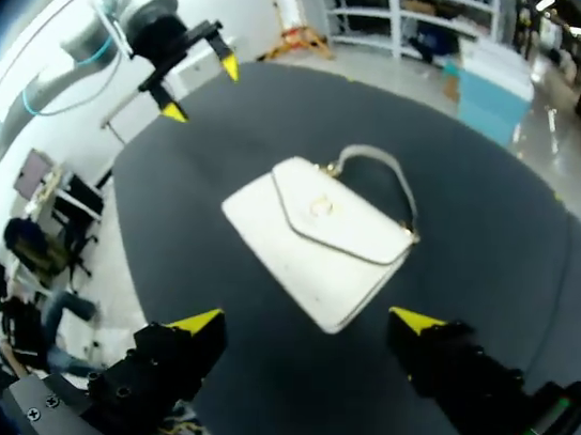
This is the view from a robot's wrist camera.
more distant of the spot at <281, 386> / the spot at <372, 47>: spot at <372, 47>
the spot at <154, 150> vs the spot at <431, 280> farther: spot at <154, 150>
distance from camera to the spot at <379, 122> (mm): 393
sensor-to-spot at <189, 250> distance (mm): 337
camera range to the spot at <232, 307> (mm): 271
straight-line distance the spot at <372, 47> to the spot at <154, 150> (mm): 3372
